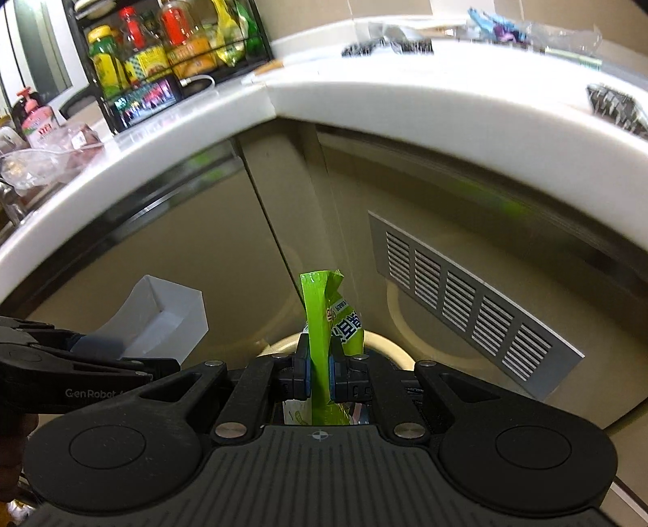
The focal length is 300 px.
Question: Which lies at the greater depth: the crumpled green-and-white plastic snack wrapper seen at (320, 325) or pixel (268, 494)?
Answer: The crumpled green-and-white plastic snack wrapper seen at (320, 325)

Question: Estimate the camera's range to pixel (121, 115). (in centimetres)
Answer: 47.7 centimetres

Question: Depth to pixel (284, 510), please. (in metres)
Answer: 0.035 metres

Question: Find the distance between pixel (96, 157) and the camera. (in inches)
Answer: 14.6 inches

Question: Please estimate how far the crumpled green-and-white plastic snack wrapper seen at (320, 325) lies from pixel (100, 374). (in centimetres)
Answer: 10.5 centimetres

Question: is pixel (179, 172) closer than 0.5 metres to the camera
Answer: Yes

